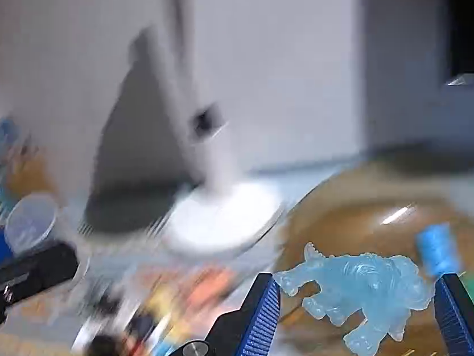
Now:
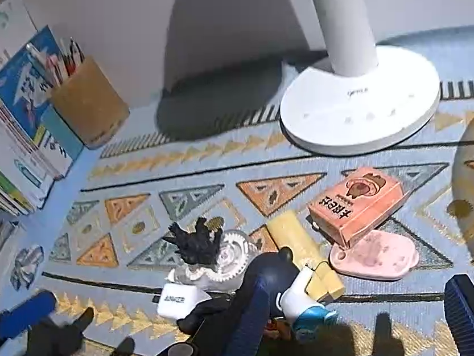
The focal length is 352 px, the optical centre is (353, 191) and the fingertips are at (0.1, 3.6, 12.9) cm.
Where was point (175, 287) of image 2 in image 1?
[85, 336]
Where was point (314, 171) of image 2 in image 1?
[187, 265]
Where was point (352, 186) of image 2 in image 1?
[206, 274]
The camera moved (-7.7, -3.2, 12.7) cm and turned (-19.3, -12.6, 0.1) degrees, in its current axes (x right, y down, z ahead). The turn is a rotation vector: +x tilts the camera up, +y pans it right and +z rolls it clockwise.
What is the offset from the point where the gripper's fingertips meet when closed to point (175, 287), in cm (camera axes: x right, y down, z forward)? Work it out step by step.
In image 1: (85, 336)
Lens distortion: too large to triangulate
Estimated depth ≈ 21.9 cm
Right of the camera ≈ -12.6 cm
Down from the camera ≈ 6.8 cm
From the fingertips = (right, down, depth) - fingertips = (-12.6, 6.8, 21.9) - (0.1, 3.6, 12.9) = (-12.7, 3.2, 9.0) cm
Would closing now pinch that exact spot? no
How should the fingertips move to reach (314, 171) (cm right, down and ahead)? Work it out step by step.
In image 1: (187, 265)
Lens distortion: too large to triangulate
Estimated depth ≈ 29.4 cm
Right of the camera = (x - centre x) · depth / focal length = (314 - 353) · 29.4 / 352 = -3.3 cm
Down from the camera = (y - centre y) · depth / focal length = (171 - 191) · 29.4 / 352 = -1.7 cm
From the fingertips = (right, down, depth) - fingertips = (-3.3, -1.7, 29.4) - (0.1, 3.6, 12.9) = (-3.4, -5.3, 16.5) cm
Would closing now pinch that exact spot? no
